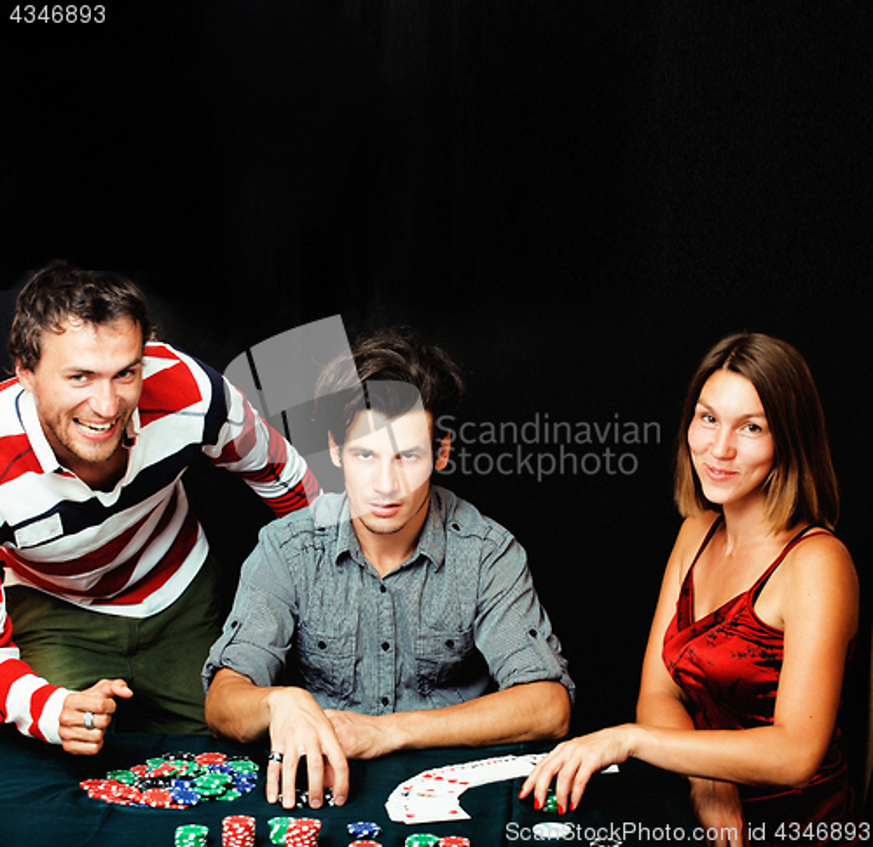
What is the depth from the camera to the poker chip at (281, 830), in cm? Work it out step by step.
Opposite edges: (280, 816), (280, 844)
Actual size across the view ≈ 4.6 cm
Apparent size = 844 − 816 = 28 px
Focal length ≈ 870 px
Distance = focal length × actual size ÷ apparent size = 870 × 4.6 ÷ 28 = 142.9 cm
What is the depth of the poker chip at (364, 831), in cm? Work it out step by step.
Opposite edges: (347, 830), (381, 830)
Actual size across the view ≈ 5.6 cm
Apparent size = 381 − 347 = 34 px
Distance = focal length × actual size ÷ apparent size = 870 × 5.6 ÷ 34 = 143.3 cm
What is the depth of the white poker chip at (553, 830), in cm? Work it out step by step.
Opposite edges: (532, 831), (573, 830)
Actual size across the view ≈ 6.7 cm
Apparent size = √((573 − 532)² + (831 − 830)²) = 41 px
Distance = focal length × actual size ÷ apparent size = 870 × 6.7 ÷ 41 = 142.2 cm
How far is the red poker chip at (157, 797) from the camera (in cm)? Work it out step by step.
Opposite edges: (139, 802), (176, 805)
Actual size across the view ≈ 6.4 cm
Apparent size = √((176 − 139)² + (805 − 802)²) = 37 px
Distance = focal length × actual size ÷ apparent size = 870 × 6.4 ÷ 37 = 150.5 cm
